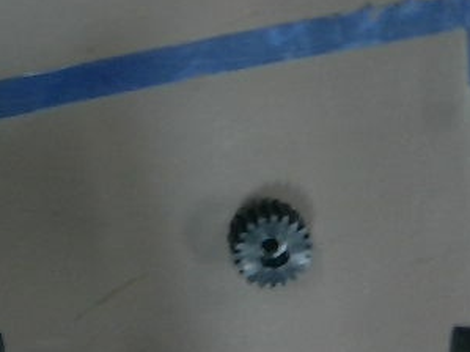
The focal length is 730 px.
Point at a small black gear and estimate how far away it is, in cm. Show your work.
Location: (268, 231)
Edges: (231, 252), (307, 231)
Apparent span = sqrt((307 - 231)^2 + (252 - 231)^2) = 79 px
Physical span: about 2.1 cm
Depth = focal length * physical span / apparent span = 730 * 2.1 / 79 = 19.4 cm
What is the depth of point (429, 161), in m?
0.19
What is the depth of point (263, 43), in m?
0.18
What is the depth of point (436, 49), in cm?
18.5
